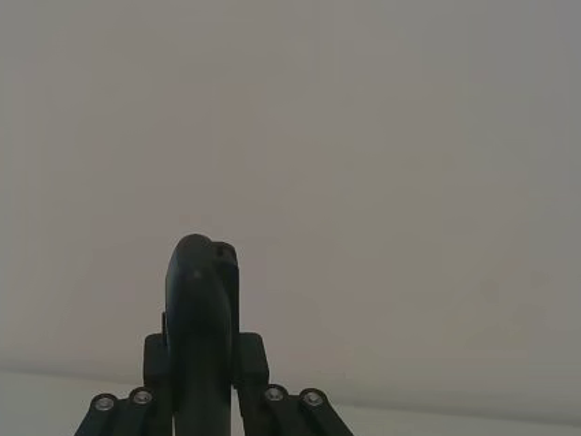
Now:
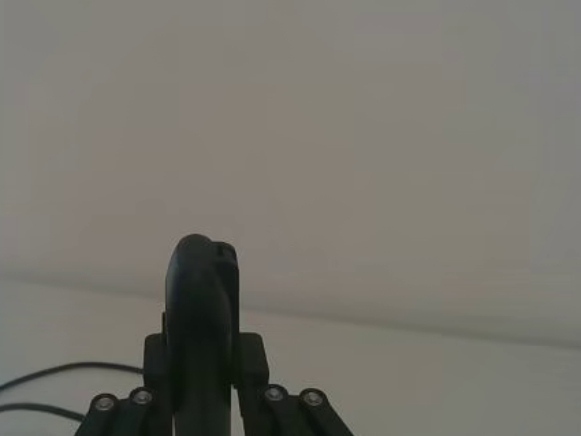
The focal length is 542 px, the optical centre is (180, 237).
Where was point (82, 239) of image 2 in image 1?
[80, 331]
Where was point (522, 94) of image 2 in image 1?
[466, 199]
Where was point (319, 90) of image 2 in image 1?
[292, 195]
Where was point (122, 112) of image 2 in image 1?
[116, 214]
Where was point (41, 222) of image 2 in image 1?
[40, 314]
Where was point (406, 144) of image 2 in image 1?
[372, 241]
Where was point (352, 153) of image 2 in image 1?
[325, 250]
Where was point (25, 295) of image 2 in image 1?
[25, 387]
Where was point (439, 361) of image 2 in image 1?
out of view
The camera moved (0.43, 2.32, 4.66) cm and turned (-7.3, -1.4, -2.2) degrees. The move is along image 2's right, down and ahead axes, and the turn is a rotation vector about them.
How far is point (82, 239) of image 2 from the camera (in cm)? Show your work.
Same point in image 1: (80, 331)
Lens distortion: small
Corrected for the turn = (80, 331) rotated by (7.3, 1.4, 2.2) degrees = (93, 257)
Disparity in y = 257 - 239 = 18 px
Pixels from centre = 257 - 237 = 20 px
Depth = (focal length · move down - pixels from centre · move ahead) / disparity = (542 · 2.32 - 20 · 4.66) / 18 = (1257.44 - 93.2) / 18 = 1164.24 / 18 = 64.7 cm
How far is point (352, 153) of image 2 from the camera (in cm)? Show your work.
Same point in image 1: (325, 250)
Lens distortion: small
Corrected for the turn = (325, 250) rotated by (7.3, 1.4, 2.2) degrees = (341, 187)
Disparity in y = 187 - 153 = 34 px
Pixels from centre = 187 - 237 = -50 px
Depth = (focal length · move down - pixels from centre · move ahead) / disparity = (542 · 2.32 - (-50) · 4.66) / 34 = (1257.44 - (-233)) / 34 = 1490.44 / 34 = 43.8 cm
